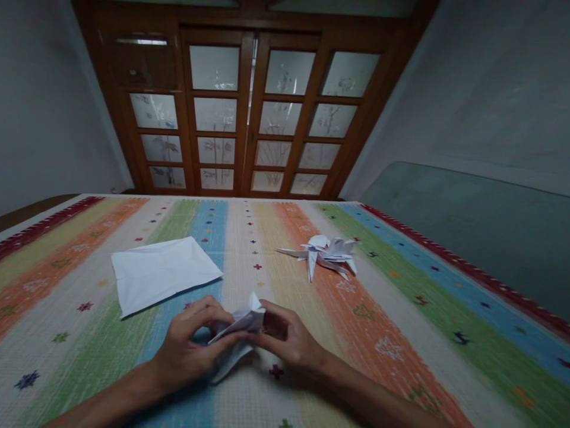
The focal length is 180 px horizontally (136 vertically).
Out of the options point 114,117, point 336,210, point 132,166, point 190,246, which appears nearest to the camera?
point 190,246

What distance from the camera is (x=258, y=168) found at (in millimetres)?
2242

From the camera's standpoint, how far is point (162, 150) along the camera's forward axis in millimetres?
1785

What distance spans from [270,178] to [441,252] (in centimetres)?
195.5

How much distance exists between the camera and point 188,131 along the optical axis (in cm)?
172.3

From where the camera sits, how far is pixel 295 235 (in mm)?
643

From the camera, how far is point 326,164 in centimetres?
239.4

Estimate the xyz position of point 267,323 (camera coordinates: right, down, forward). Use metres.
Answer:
(-0.027, 0.224, 0.284)

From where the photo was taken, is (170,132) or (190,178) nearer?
(170,132)

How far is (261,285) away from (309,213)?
1.593ft

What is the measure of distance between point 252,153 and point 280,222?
169.8cm

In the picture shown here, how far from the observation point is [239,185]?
2359 millimetres

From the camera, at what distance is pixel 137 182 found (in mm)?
1937

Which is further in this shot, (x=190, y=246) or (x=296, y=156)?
(x=296, y=156)

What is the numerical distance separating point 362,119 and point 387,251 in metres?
1.959

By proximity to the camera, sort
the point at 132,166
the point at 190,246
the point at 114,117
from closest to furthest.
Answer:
the point at 190,246, the point at 114,117, the point at 132,166

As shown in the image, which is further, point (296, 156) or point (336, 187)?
point (336, 187)

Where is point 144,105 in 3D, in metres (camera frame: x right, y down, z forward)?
(-1.272, -1.337, 1.455)

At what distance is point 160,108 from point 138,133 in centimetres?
42.6

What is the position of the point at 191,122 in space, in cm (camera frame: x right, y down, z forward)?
(-89.1, -119.3, 164.7)

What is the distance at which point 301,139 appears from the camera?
207.1 cm

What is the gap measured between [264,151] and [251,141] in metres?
0.207

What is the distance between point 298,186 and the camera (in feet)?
8.271
